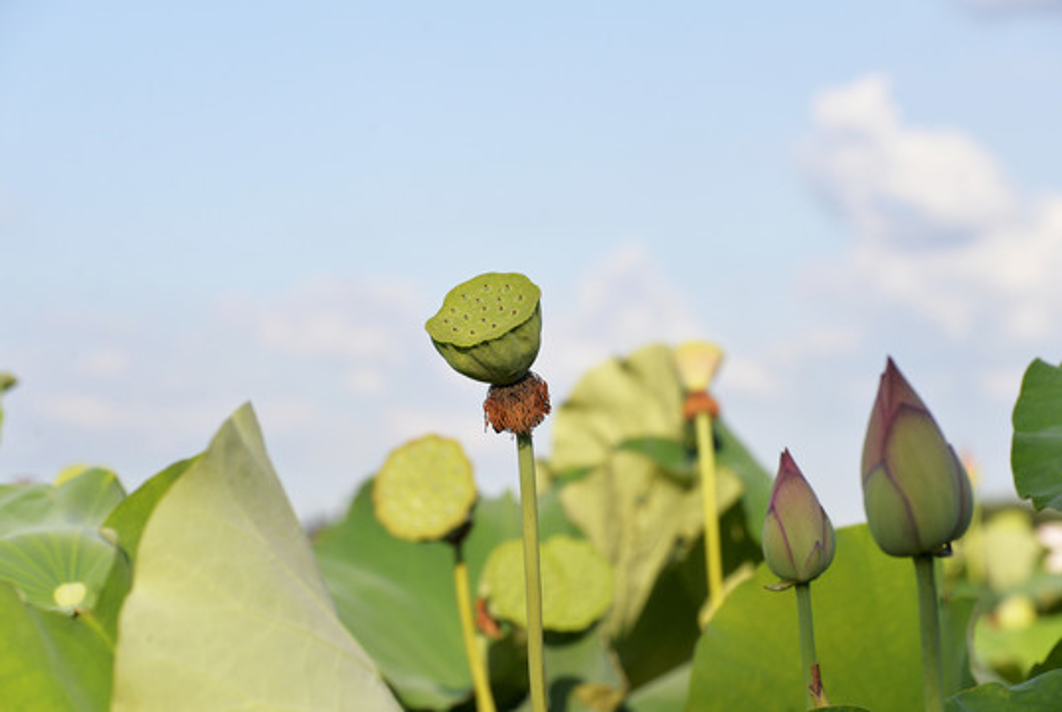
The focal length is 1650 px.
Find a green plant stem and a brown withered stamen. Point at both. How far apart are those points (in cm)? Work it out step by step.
Green plant stem: pixel (708, 509), depth ≈ 159.8 cm
Brown withered stamen: pixel (517, 406), depth ≈ 96.6 cm
Gap in the image plane ≈ 21.6 cm
Depth gap = 159.8 - 96.6 = 63.2 cm
Straight-line distance = √(gap in the image plane² + depth gap²) = √(21.6² + 63.2²) = 66.8 cm
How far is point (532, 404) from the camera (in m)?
0.964
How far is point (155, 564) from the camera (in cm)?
96.6
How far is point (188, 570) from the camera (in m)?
0.976
